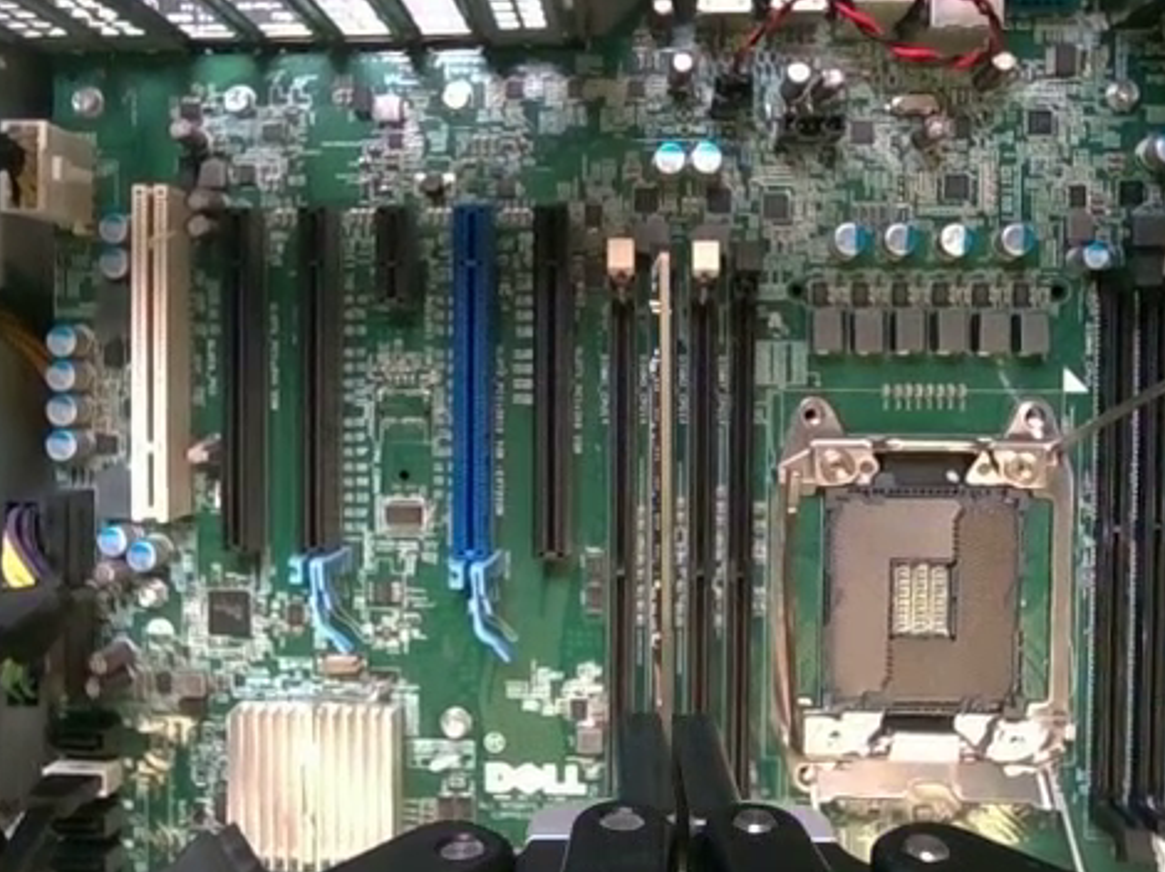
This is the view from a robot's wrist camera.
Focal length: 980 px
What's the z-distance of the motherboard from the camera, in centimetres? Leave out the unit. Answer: 25.6
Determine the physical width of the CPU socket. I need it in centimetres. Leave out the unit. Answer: 7.7
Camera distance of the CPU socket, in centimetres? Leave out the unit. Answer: 25.2
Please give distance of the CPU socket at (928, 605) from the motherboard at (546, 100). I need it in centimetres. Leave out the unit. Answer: 16.5
